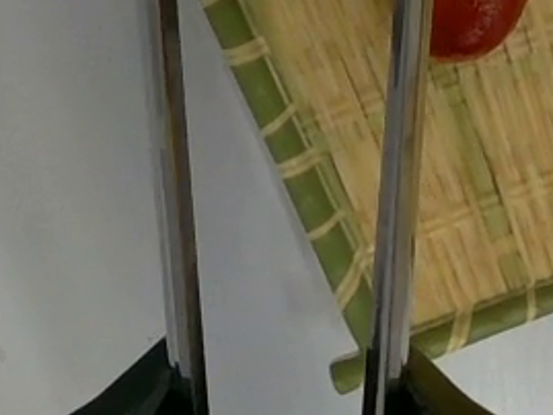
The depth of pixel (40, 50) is 8 in.
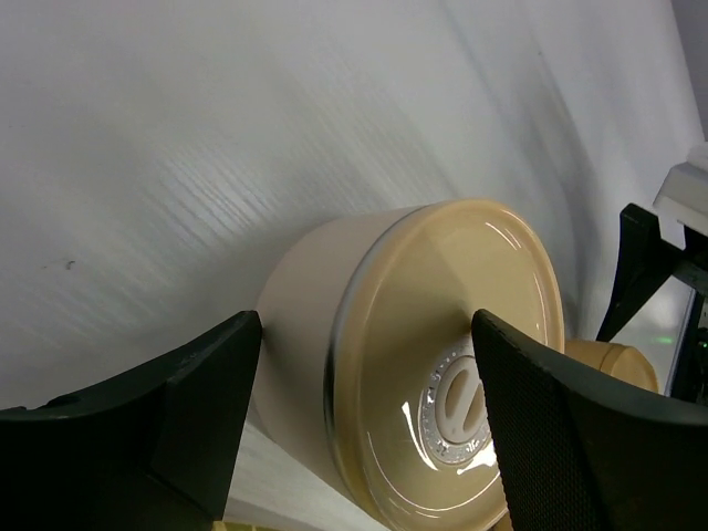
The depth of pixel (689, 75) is 21 in.
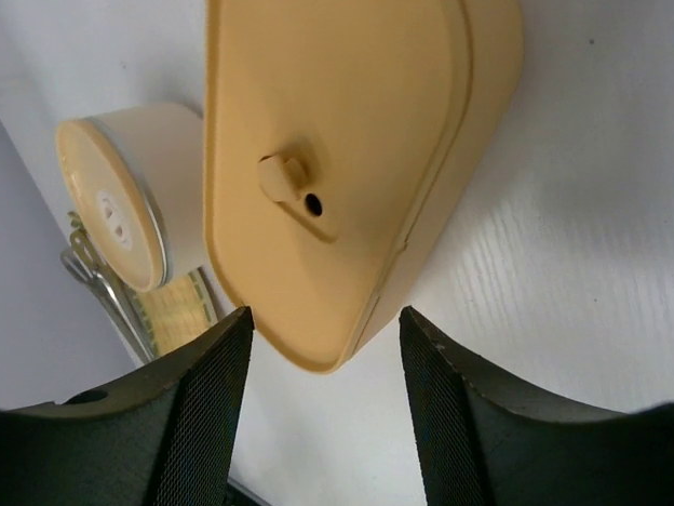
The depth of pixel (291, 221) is 7 in.
